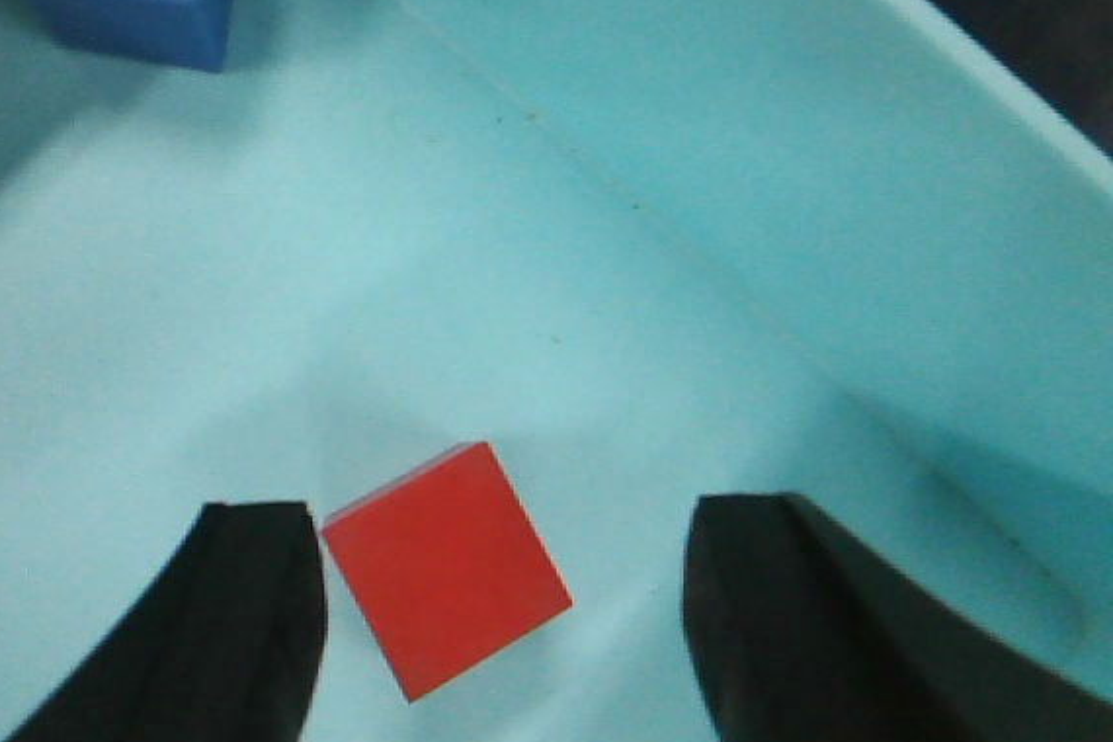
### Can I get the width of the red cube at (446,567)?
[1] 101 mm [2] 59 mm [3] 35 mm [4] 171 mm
3

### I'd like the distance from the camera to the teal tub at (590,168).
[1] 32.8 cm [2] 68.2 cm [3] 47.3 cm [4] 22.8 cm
4

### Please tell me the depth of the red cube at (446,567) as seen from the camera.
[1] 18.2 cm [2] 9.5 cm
1

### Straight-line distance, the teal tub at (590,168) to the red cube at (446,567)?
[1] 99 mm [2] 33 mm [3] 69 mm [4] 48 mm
1

